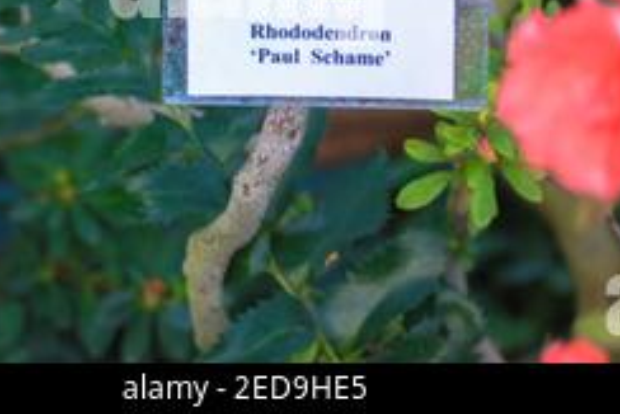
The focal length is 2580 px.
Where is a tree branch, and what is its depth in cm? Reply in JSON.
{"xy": [240, 222], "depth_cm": 83.2}
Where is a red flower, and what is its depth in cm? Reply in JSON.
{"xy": [585, 97], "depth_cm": 61.8}
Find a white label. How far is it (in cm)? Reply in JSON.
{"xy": [321, 19], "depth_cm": 77.0}
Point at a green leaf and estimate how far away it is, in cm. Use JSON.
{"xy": [384, 288], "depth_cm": 87.3}
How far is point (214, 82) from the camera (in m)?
0.780
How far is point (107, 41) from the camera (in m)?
0.865
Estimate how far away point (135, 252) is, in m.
1.013
